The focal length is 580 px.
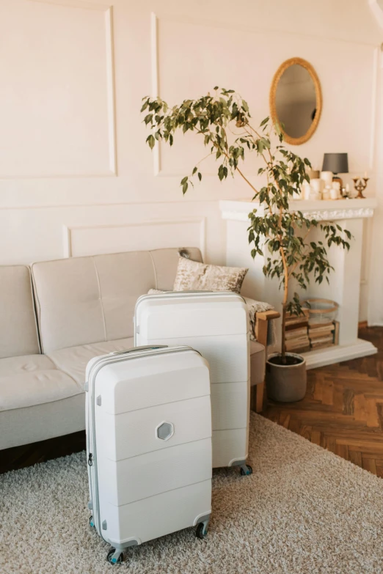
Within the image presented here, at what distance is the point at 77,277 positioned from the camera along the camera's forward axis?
3.03 m

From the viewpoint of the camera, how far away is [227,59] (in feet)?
12.0

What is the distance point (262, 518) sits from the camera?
2.15 m

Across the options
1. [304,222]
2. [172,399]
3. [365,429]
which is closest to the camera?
[172,399]

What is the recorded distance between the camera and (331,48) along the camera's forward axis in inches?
163

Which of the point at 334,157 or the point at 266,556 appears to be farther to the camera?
the point at 334,157

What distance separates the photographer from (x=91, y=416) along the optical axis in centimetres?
192

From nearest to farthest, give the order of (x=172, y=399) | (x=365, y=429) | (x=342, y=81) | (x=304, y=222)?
(x=172, y=399)
(x=365, y=429)
(x=304, y=222)
(x=342, y=81)

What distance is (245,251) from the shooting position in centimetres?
366

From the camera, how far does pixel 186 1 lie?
345 cm

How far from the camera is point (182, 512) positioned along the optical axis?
1.99m

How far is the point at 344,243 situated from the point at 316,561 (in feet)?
6.19

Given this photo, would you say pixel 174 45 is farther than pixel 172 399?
Yes

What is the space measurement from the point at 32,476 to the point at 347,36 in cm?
364

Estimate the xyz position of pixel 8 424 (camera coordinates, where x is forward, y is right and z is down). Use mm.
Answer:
(2305, -731, 551)

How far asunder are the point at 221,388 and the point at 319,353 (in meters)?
1.75

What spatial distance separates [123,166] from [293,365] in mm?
1515

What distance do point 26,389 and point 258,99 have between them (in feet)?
8.19

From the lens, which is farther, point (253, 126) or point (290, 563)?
point (253, 126)

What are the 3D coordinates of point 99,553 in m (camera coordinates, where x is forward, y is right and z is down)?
(1.97, -0.31, 0.91)

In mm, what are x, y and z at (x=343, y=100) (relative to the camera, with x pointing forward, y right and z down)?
(4293, 1126, -1391)

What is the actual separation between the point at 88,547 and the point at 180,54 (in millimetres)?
2756

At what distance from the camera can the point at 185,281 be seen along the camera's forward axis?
3.18 metres
